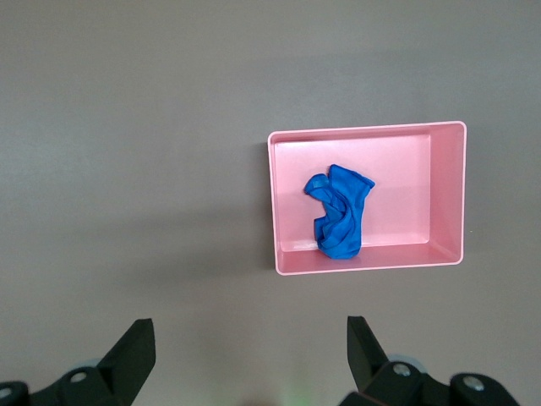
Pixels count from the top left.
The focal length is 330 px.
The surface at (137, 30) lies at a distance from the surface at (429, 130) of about 56.1 cm.
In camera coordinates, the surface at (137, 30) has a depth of 58.9 cm.
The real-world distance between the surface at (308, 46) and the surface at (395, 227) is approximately 38.1 cm.
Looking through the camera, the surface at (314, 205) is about 64.0 cm away.
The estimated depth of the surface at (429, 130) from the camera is 58.8 cm.
